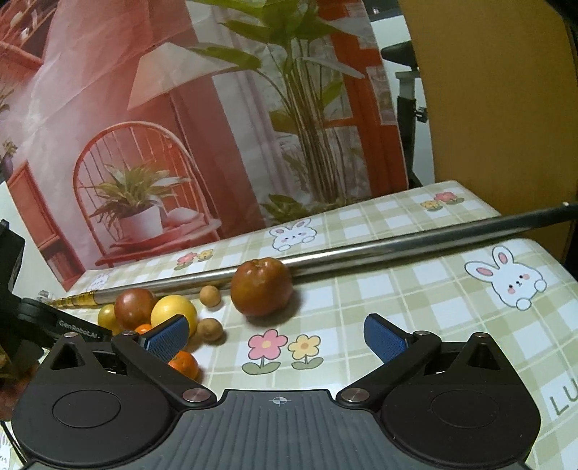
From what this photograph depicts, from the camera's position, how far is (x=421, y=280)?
0.865ft

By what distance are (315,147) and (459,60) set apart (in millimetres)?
391

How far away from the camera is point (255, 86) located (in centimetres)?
53.0

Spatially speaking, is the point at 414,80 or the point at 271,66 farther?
the point at 414,80

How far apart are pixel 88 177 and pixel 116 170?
10.7 cm

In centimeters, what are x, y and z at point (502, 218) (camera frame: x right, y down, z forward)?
(28.6, -4.3, 25.5)

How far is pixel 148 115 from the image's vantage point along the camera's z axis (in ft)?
1.796

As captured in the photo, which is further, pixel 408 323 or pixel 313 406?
pixel 408 323

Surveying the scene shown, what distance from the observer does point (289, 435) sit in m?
0.045

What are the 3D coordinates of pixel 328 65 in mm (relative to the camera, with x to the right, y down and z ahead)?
(113, -425, 502)

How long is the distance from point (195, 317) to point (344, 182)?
0.501m

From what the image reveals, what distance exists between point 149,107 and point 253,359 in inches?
24.18

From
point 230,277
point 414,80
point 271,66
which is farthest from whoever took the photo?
point 414,80

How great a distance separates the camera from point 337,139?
23.31 inches

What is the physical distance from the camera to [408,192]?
45.0 centimetres

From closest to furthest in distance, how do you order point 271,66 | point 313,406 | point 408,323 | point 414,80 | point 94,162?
point 313,406, point 408,323, point 271,66, point 94,162, point 414,80

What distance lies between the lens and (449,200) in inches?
14.87

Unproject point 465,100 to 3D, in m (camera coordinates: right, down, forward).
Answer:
(0.309, -0.250, 0.312)

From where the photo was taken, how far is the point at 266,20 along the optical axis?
44.1cm

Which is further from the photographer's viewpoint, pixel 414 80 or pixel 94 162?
pixel 414 80

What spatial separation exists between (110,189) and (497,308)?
0.853 meters

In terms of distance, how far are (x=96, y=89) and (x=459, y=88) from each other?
0.809 metres

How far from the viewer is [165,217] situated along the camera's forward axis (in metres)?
0.700
